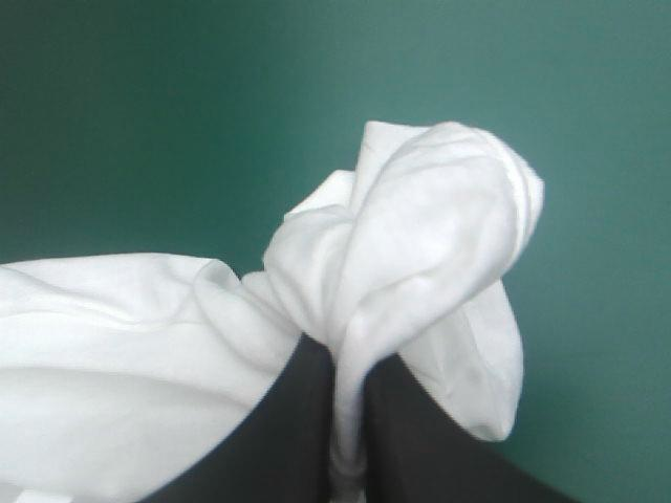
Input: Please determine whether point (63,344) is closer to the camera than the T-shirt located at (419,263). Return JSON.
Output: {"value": false}
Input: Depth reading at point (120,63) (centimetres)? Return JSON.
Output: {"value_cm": 22.3}
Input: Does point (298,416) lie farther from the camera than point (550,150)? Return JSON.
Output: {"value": false}
